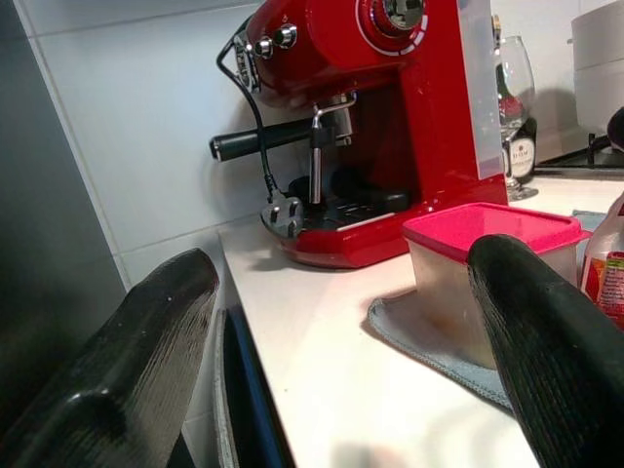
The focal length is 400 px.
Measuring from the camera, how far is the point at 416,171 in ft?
1.357

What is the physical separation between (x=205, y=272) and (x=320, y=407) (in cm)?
14.5

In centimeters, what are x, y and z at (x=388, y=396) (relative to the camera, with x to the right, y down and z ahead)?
(3.8, 8.2, 20.5)

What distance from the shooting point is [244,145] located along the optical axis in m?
0.437

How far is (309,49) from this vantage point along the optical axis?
355 mm

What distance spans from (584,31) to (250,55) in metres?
0.477

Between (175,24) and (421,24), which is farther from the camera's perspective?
(175,24)

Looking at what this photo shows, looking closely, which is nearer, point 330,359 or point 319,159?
point 330,359

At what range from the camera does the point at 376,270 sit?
38.3cm

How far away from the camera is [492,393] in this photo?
18.6 centimetres

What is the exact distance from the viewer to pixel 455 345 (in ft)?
0.753

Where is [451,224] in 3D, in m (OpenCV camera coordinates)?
(0.083, -0.007, 0.240)

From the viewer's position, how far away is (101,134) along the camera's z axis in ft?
1.721

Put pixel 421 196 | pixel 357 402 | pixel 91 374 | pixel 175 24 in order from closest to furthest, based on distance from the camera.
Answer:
pixel 91 374 → pixel 357 402 → pixel 421 196 → pixel 175 24

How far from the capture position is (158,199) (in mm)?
554

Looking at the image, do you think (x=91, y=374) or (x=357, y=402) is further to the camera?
(x=357, y=402)

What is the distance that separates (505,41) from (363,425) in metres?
0.597

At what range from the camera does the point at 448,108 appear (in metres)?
0.401

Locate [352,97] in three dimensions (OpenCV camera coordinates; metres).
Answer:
(0.039, -0.143, 0.408)

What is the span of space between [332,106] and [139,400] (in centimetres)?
38.4

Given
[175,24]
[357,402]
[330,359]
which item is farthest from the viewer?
[175,24]

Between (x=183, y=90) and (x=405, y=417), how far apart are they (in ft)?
1.669

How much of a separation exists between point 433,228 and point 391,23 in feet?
0.729
